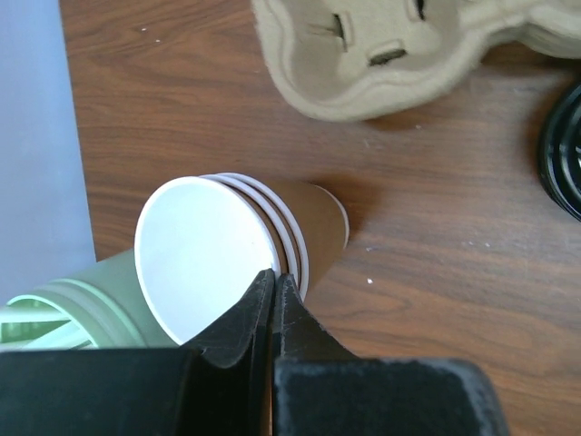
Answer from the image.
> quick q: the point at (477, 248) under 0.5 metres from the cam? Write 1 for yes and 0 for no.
1
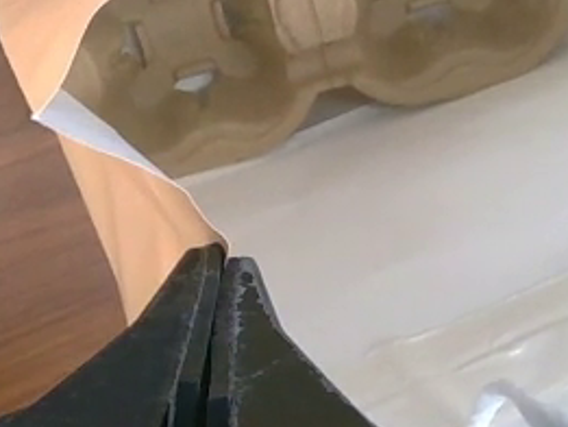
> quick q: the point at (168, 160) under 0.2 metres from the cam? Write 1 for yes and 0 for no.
0
